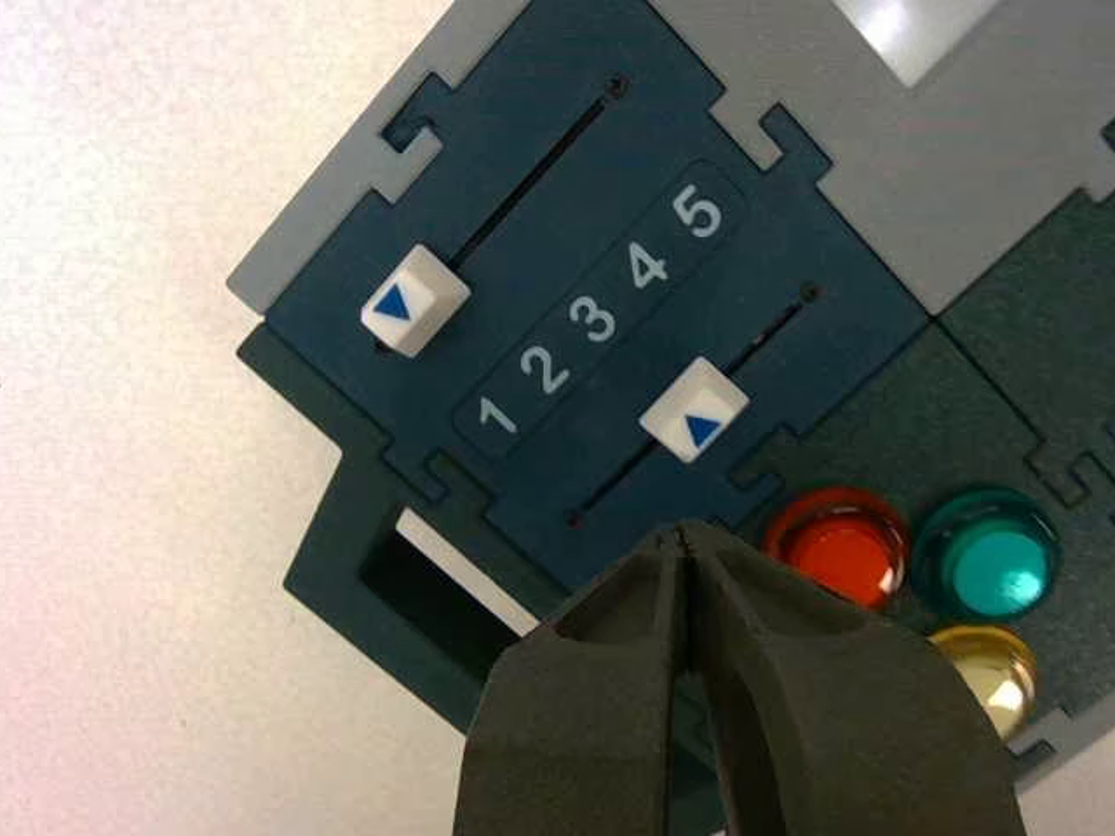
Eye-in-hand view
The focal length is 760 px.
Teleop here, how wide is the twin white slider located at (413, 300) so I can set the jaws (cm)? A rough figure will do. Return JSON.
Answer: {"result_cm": 2}
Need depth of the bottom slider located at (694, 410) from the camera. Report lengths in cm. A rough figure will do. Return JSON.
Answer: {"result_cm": 15}
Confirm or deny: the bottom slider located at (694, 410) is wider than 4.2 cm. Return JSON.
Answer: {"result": false}
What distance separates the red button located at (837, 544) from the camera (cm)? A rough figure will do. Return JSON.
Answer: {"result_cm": 16}
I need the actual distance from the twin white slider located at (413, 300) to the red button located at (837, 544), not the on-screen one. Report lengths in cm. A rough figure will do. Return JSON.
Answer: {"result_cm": 10}
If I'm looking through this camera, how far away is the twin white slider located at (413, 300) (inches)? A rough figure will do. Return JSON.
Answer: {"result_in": 6}
